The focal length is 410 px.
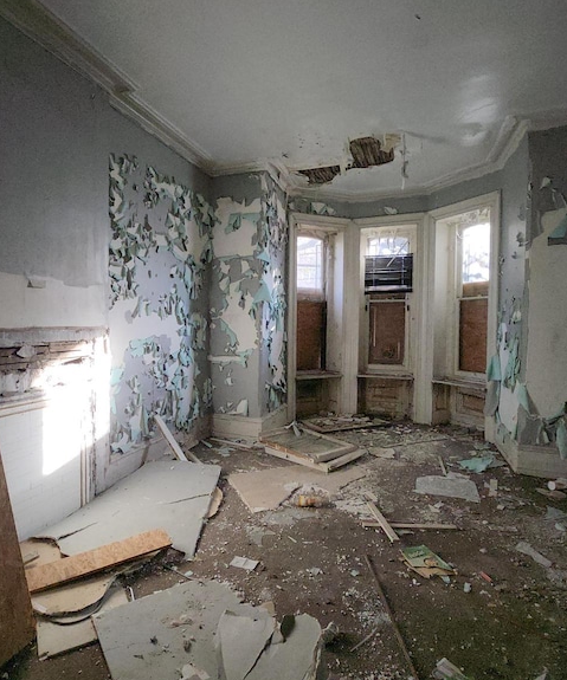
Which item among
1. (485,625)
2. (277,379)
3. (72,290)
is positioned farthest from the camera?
(277,379)

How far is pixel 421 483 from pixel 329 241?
331 cm

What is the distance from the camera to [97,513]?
2.46 metres

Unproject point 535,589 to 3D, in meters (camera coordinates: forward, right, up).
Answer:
(2.09, 1.22, -1.22)

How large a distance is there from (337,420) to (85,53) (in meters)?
4.33

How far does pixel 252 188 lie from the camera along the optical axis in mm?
4229

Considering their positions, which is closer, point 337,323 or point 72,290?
point 72,290

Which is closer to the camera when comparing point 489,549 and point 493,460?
point 489,549

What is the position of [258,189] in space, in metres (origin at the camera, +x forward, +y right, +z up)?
(4.21, -0.28, 1.57)

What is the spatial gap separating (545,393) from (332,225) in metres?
3.03

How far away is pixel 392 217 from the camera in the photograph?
5.26m

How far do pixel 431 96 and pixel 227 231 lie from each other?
2.16 meters

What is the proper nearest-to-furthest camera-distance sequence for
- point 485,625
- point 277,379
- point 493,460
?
point 485,625 → point 493,460 → point 277,379

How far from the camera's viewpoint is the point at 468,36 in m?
2.42

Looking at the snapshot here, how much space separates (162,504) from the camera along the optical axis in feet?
8.66

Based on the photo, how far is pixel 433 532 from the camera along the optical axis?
8.60ft

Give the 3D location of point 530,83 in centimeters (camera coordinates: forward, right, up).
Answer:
(297, 171, 180)

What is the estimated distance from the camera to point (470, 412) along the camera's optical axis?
5.12 meters

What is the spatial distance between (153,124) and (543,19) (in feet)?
8.71

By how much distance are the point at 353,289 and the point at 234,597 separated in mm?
4140

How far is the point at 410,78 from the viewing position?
283 centimetres

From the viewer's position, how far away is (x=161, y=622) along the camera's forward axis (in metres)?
1.66

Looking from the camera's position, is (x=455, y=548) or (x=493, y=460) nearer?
(x=455, y=548)
